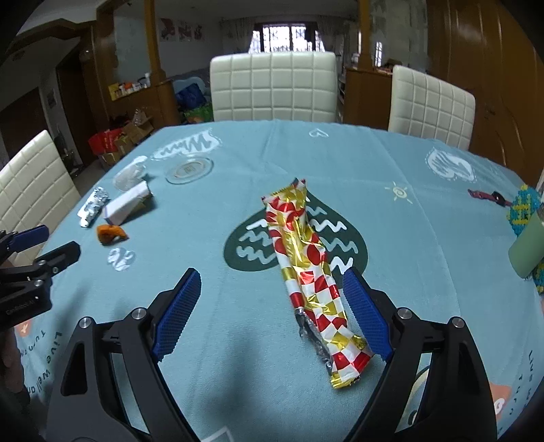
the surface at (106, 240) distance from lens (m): 0.22
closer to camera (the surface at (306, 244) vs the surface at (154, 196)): surface at (306, 244)
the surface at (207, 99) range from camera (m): 2.43
